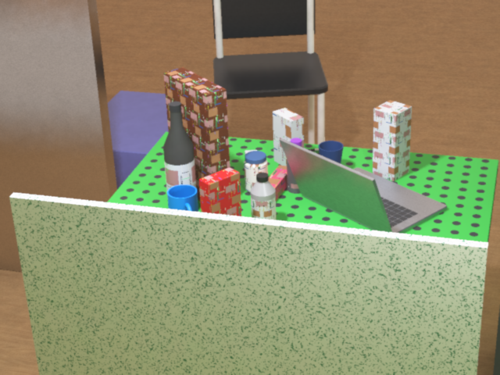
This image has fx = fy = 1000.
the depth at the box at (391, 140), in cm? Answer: 265cm
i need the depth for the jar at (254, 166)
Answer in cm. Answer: 262cm
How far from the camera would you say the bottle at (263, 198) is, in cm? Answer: 244cm
